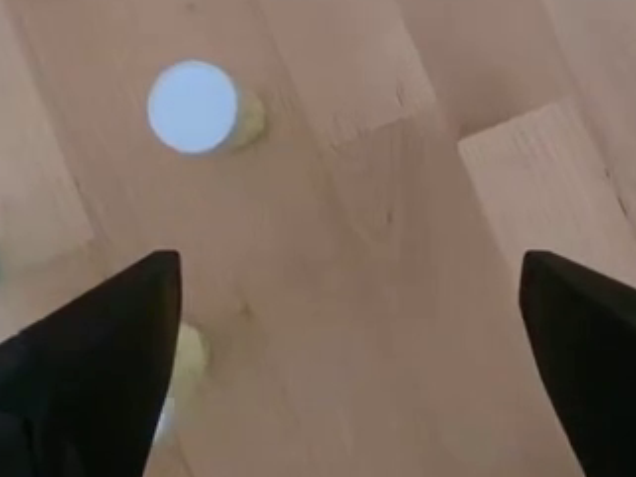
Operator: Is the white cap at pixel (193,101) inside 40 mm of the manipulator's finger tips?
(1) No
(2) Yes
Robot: 1
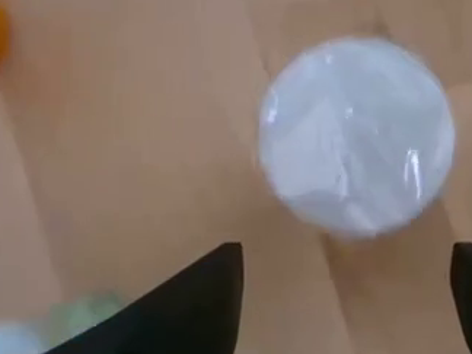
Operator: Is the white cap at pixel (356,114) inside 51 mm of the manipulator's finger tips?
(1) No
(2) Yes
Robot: 2
